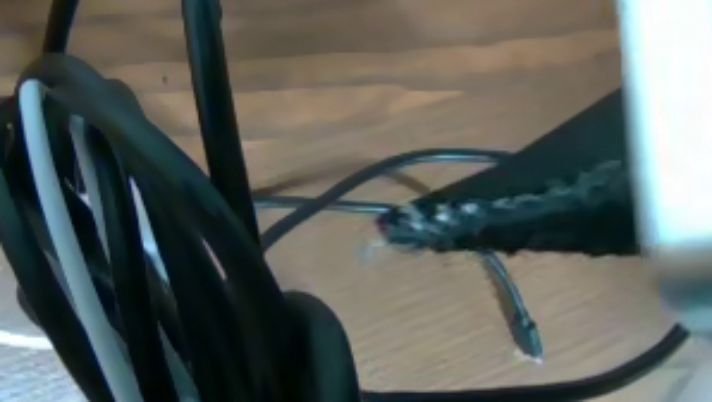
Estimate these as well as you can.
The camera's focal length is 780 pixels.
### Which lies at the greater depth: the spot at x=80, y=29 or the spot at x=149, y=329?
The spot at x=80, y=29

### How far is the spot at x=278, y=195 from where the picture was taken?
About 32.8 centimeters

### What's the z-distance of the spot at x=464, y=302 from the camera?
About 37.3 centimeters

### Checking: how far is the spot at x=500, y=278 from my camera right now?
About 38.3 centimeters

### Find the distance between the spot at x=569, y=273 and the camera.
About 40.4 centimeters

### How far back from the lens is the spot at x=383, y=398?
About 35.0 centimeters

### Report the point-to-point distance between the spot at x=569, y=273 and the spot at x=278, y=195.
About 16.6 centimeters

